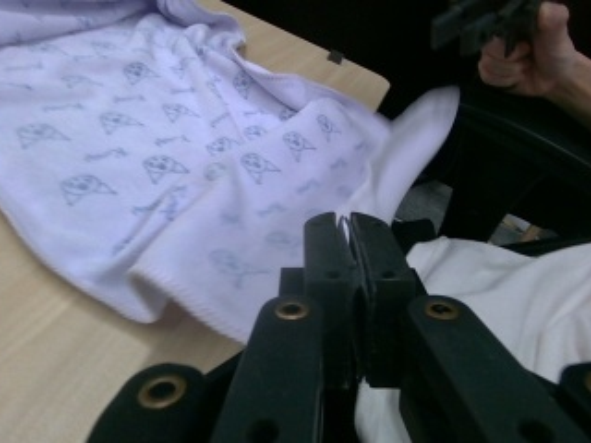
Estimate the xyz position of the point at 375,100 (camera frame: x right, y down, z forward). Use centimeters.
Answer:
(10.5, -15.8, 52.1)

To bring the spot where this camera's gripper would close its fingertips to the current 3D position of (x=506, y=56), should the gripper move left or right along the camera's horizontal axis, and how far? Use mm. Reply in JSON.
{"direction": "right", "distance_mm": 197}

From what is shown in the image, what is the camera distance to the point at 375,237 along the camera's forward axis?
9.5cm

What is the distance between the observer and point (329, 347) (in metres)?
0.08

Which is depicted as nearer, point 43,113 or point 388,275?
point 388,275

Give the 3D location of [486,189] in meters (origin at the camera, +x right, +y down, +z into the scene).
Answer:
(0.249, -0.042, 0.515)

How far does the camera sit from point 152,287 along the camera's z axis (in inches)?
8.01

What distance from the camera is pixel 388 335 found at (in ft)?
0.25

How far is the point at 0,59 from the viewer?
31.3 centimetres

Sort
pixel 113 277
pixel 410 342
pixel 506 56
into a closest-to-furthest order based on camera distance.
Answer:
pixel 410 342 → pixel 113 277 → pixel 506 56

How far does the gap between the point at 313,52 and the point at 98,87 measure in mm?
334

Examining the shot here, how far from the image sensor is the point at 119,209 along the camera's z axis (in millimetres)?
244

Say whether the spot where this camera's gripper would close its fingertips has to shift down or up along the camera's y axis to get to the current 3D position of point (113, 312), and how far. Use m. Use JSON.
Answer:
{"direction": "down", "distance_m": 0.038}

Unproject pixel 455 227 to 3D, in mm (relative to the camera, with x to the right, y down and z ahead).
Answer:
(230, 9, 570)

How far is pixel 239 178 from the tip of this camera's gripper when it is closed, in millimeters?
171

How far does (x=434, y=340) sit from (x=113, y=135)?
28.6cm

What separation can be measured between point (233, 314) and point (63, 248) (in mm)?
96

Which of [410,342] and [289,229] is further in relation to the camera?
[289,229]

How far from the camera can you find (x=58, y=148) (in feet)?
0.86

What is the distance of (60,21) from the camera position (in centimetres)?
36.5

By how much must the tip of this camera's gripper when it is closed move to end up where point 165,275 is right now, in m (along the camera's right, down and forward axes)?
(-0.075, 0.019, 0.083)

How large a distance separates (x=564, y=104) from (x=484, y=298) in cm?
27.1

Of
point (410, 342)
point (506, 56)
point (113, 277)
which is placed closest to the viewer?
point (410, 342)

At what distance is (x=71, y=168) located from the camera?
254 millimetres

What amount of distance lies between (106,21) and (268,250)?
324 mm

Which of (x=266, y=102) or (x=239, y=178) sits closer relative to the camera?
(x=239, y=178)

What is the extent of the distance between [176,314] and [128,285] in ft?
0.09
